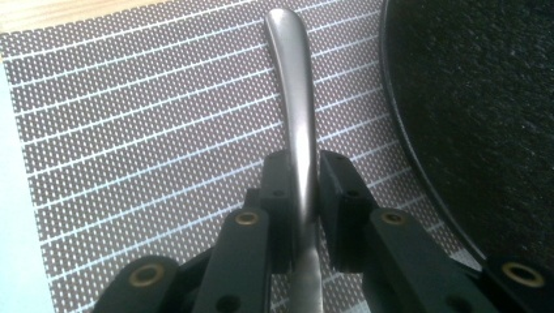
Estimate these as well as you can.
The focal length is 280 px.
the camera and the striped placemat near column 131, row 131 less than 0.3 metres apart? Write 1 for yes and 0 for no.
1
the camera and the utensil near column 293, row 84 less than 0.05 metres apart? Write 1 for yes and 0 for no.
0
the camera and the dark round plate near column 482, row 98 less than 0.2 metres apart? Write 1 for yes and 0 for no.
1
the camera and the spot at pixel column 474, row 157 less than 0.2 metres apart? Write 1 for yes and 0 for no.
1
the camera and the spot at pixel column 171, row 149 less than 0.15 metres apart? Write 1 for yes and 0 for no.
1
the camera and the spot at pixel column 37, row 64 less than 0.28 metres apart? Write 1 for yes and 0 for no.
1
